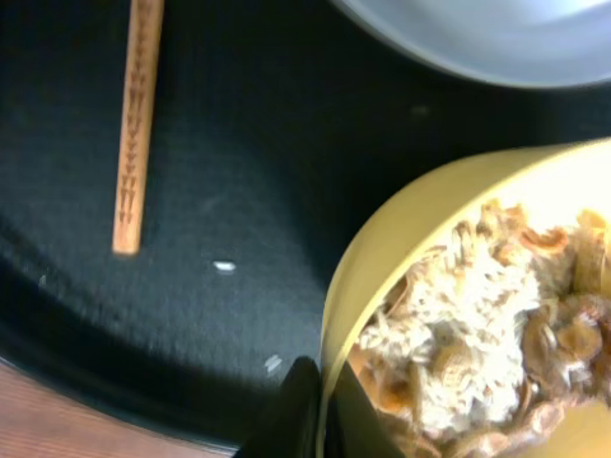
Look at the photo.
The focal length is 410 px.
Say the depth of pixel <542, 364>.
A: 3.2 centimetres B: 6.5 centimetres C: 13.3 centimetres
C: 13.3 centimetres
How far is pixel <261, 201> from me, looking through this camera?
A: 7.0 centimetres B: 14.0 centimetres
B: 14.0 centimetres
Give me the depth of pixel <161, 321>.
A: 23.5 centimetres B: 15.0 centimetres C: 37.0 centimetres D: 58.2 centimetres
B: 15.0 centimetres
Work out how far pixel <51, 297> is from the camera's viewpoint.
A: 8.1 centimetres B: 14.1 centimetres
B: 14.1 centimetres
What is the distance between the camera and pixel <490, 375>?
A: 20.6 centimetres B: 13.2 centimetres
B: 13.2 centimetres
Please determine how far apart pixel <12, 146> and pixel <261, 201> are.
A: 16.3 centimetres B: 7.7 centimetres C: 34.5 centimetres
B: 7.7 centimetres
I want to know how far pixel <133, 20> is from the camera.
A: 7.1 centimetres B: 19.3 centimetres C: 11.7 centimetres
C: 11.7 centimetres
